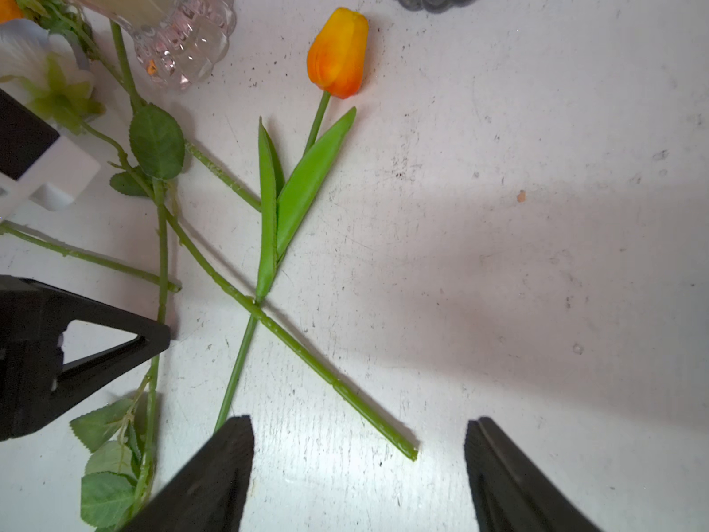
**Which of the orange tulip at 336,54 and the long stem at 67,252 sits nearer to my fingertips?**
orange tulip

